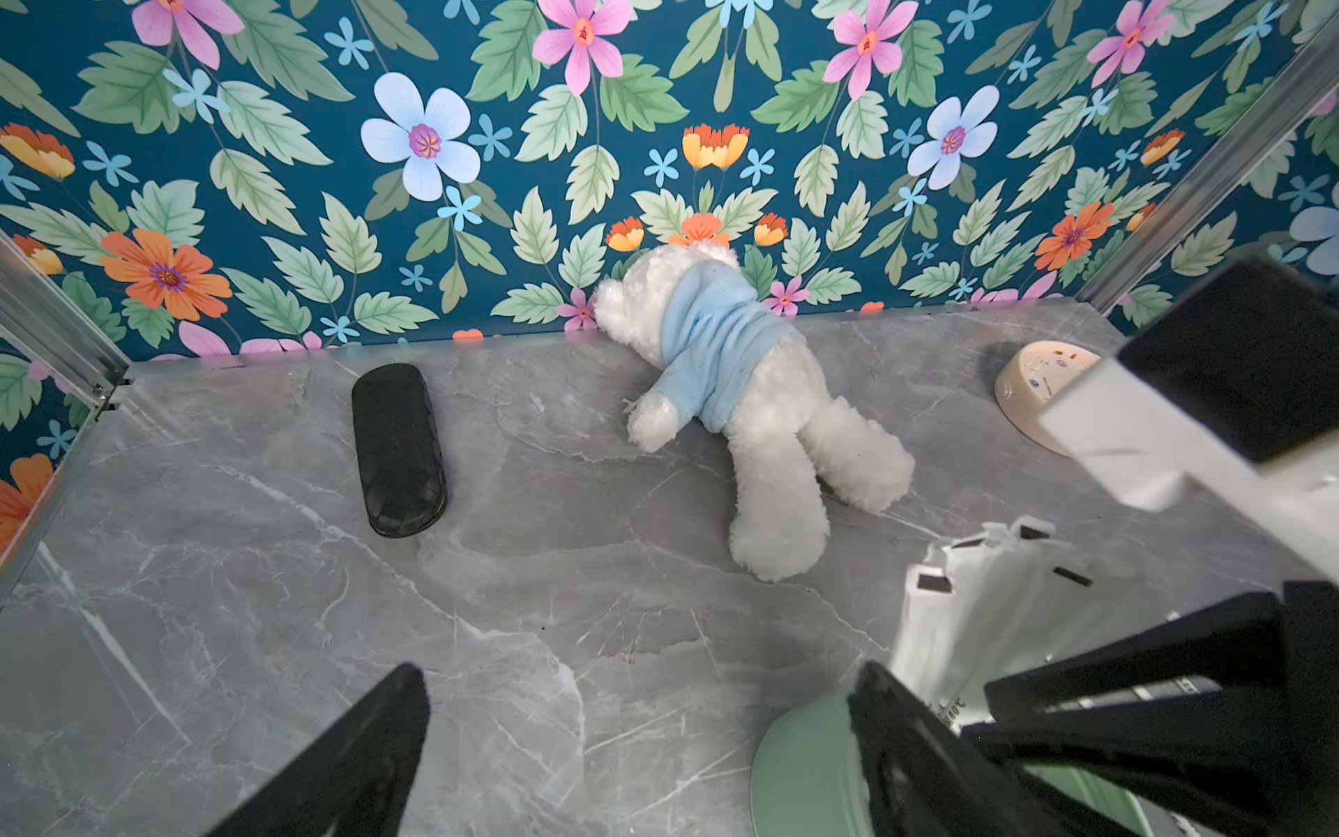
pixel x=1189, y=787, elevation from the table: 25.0 centimeters
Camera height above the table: 35.7 centimeters
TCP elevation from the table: 25.1 centimeters
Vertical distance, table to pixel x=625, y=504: 0.0 centimeters
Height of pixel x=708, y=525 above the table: 0.0 centimeters
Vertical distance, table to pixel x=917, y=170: 16.0 centimeters
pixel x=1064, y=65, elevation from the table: 24.5 centimeters
